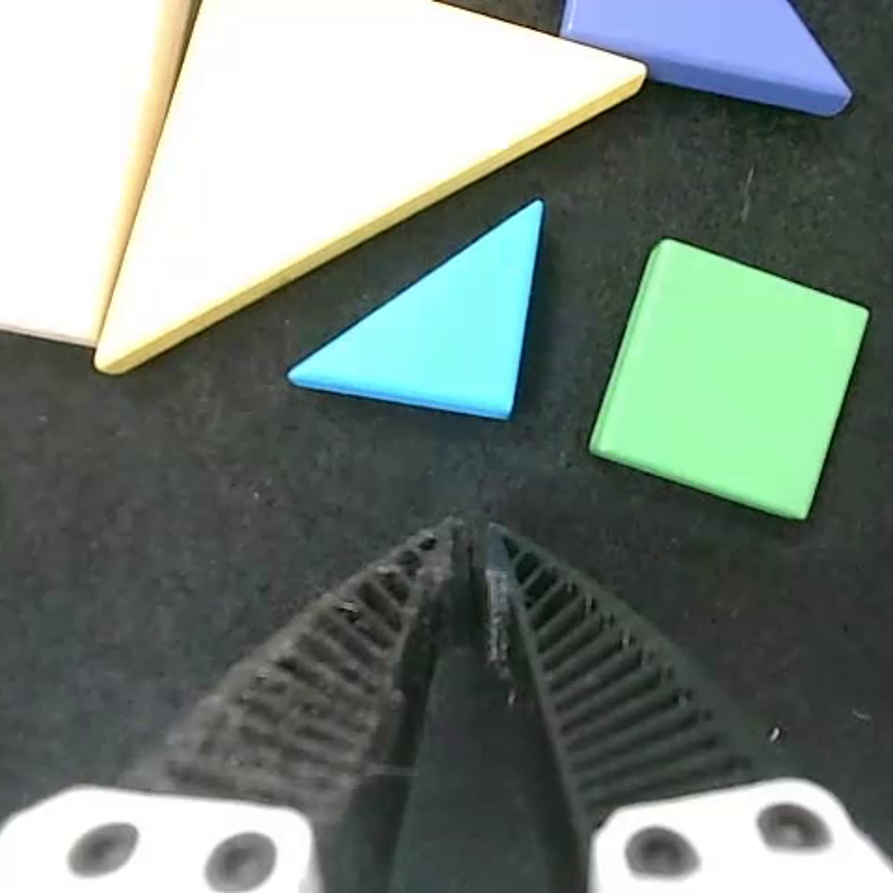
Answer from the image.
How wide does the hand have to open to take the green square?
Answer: 0.035 m
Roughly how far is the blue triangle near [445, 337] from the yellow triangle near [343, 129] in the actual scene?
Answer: 0.037 m
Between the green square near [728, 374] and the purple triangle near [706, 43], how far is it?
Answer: 0.054 m
